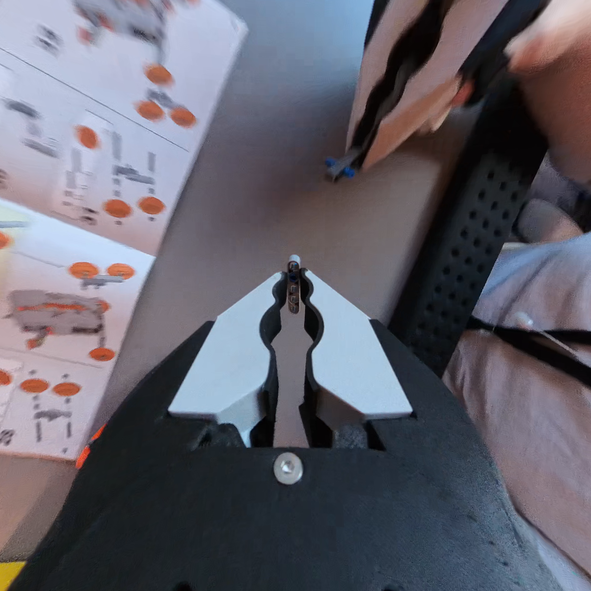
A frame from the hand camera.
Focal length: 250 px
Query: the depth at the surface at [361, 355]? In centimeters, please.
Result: 8.0 centimeters
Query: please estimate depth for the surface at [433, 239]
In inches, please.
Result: 10.5 inches
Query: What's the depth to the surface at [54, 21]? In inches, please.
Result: 5.9 inches
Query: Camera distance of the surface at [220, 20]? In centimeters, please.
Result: 17.7 centimeters
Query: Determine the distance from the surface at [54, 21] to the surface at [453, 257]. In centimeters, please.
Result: 36.0 centimeters
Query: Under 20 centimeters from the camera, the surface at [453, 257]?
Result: nope
